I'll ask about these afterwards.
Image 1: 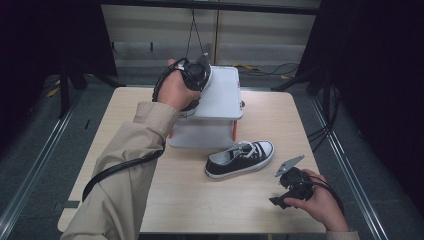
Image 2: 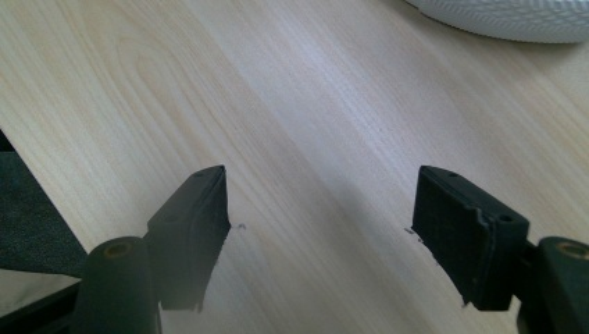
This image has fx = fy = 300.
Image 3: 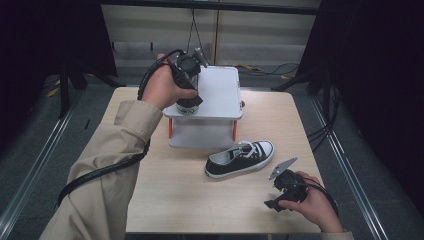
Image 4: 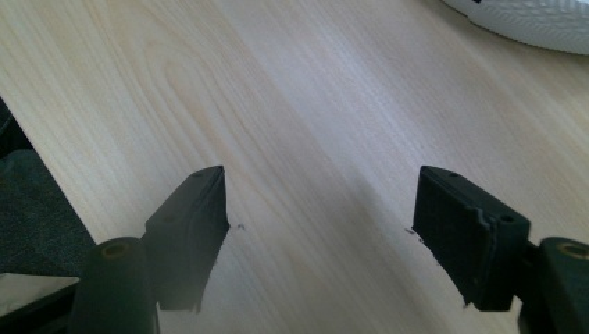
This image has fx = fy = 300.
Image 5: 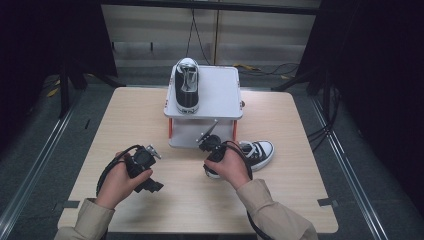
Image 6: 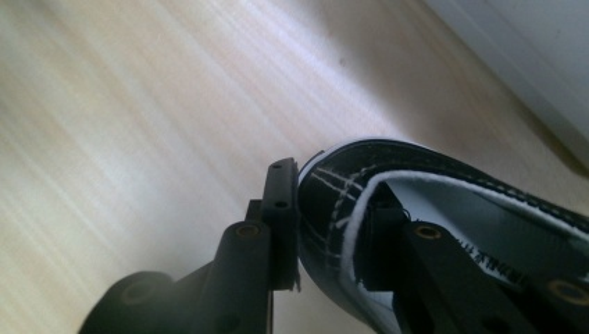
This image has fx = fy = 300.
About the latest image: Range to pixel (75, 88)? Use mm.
155
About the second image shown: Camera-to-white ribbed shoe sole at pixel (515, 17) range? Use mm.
127
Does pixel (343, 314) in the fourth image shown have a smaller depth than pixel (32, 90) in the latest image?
yes
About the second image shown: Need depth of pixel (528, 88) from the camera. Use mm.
145
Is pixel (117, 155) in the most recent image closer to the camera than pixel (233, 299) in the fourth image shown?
no
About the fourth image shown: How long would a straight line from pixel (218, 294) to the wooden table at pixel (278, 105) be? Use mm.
88
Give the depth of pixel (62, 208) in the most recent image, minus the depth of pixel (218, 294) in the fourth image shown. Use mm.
23
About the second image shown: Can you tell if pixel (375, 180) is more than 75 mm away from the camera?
yes
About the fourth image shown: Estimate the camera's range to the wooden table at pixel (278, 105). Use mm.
138
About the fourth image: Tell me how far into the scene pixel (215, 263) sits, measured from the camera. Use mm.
134
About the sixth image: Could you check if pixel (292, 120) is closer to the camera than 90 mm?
no
